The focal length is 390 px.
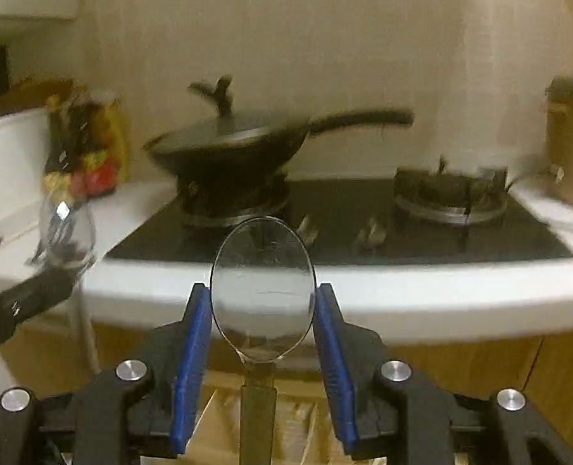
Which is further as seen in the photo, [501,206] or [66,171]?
[66,171]

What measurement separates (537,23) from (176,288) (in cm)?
100.3

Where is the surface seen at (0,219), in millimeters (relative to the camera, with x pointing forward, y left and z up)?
(677, 608, 17)

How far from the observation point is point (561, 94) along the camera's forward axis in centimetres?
57.9

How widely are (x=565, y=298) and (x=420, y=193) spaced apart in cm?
34.9

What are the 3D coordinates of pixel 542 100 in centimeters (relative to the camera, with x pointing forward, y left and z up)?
(80.4, -66.2, 32.3)

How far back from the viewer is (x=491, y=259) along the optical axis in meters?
0.483

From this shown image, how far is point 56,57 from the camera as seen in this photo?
0.940 metres

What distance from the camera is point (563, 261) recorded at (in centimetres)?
45.1

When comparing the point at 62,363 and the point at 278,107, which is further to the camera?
the point at 278,107

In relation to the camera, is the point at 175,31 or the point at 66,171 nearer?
the point at 66,171

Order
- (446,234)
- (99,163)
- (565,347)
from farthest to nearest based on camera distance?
1. (99,163)
2. (446,234)
3. (565,347)

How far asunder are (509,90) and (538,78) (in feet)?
0.312

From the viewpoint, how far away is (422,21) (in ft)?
2.596

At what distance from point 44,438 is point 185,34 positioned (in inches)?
39.93

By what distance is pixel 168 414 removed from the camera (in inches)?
2.71

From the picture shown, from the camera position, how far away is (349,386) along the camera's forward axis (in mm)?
79

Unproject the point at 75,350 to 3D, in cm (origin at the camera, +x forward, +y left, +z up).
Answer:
(56.9, 34.9, -20.4)

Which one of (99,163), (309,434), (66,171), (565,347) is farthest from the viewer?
(99,163)

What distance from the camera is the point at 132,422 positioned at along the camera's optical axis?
0.066 metres

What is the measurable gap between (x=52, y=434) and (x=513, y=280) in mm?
500

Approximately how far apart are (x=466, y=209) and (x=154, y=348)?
0.621m

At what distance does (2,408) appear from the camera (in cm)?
6.1
